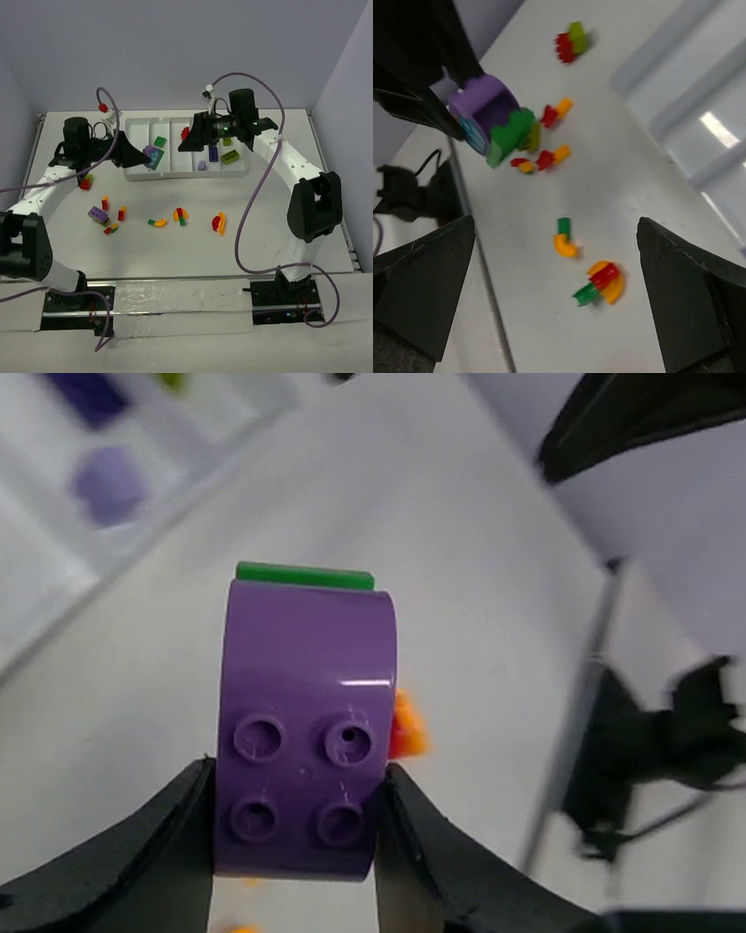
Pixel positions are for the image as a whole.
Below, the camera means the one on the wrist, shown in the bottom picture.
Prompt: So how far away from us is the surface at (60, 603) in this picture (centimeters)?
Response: 35.0

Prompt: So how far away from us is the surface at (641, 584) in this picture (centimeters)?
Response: 85.3

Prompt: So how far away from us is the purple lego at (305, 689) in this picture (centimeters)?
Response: 12.3

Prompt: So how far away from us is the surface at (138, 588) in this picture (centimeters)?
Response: 39.0

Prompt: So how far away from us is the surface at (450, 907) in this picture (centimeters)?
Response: 7.5

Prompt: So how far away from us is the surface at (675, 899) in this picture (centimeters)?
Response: 69.0

